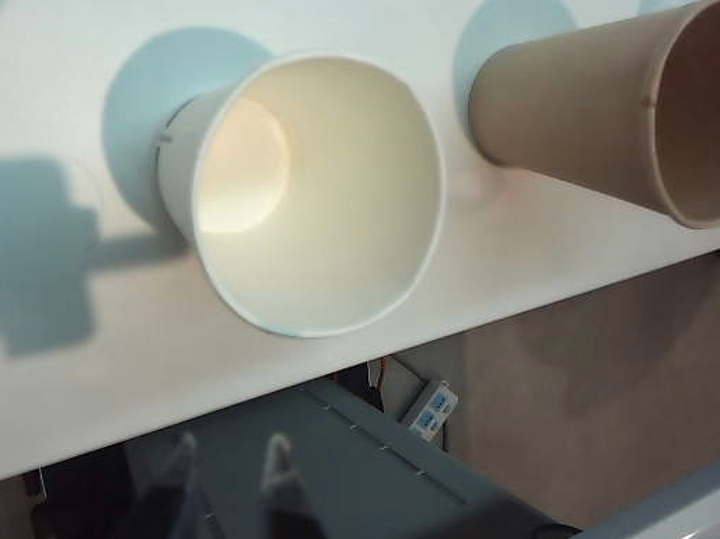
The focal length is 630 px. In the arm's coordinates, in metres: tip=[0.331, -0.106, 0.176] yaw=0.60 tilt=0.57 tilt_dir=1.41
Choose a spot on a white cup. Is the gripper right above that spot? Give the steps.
White cup: at (303, 174)
Going straight down, the gripper lands at: (101, 277)
Error right in the picture: about 0.073 m
Error up in the picture: about 0.038 m
Picture right, in the arm's axes = (cos(yaw), sin(yaw)) = (cos(0.60), sin(0.60)) = (0.825, 0.565)
Picture up, in the arm's axes = (-sin(yaw), cos(yaw)) = (-0.565, 0.825)
Move = error right * picture right + error up * picture up = 0.073 * (0.825, 0.565) + 0.038 * (-0.565, 0.825) = (0.039, 0.073) m
New position = tip + move = (0.331, -0.106) + (0.039, 0.073) = (0.370, -0.033) m
Length of the move = sqrt(0.039^2 + 0.073^2) = 0.083 m
Lined up (within 0.02 m)? 0.083 >= 0.02, so no
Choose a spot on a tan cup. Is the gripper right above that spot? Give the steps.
Tan cup: at (611, 108)
Going straight down, the gripper lands at: (101, 277)
Error right in the picture: about 0.147 m
Error up in the picture: about 0.063 m
Picture right, in the arm's axes = (cos(yaw), sin(yaw)) = (cos(0.60), sin(0.60)) = (0.825, 0.565)
Picture up, in the arm's axes = (-sin(yaw), cos(yaw)) = (-0.565, 0.825)
Move = error right * picture right + error up * picture up = 0.147 * (0.825, 0.565) + 0.063 * (-0.565, 0.825) = (0.086, 0.135) m
New position = tip + move = (0.331, -0.106) + (0.086, 0.135) = (0.417, 0.029) m
Length of the move = sqrt(0.086^2 + 0.135^2) = 0.160 m
Lined up (within 0.02 m)? 0.160 >= 0.02, so no
